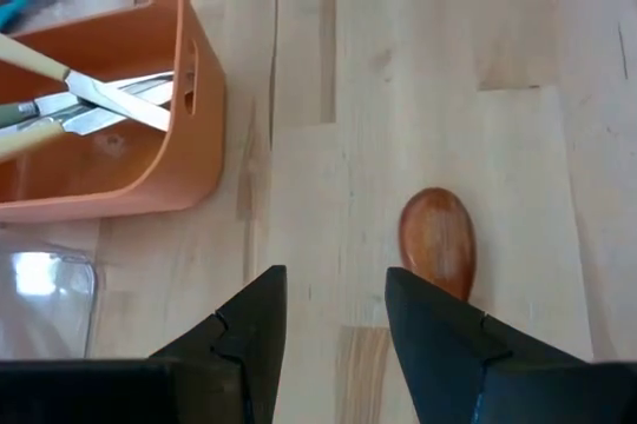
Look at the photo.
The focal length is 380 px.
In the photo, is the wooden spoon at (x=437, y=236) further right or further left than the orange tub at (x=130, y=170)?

Right.

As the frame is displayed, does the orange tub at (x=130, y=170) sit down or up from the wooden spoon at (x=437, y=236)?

Up.

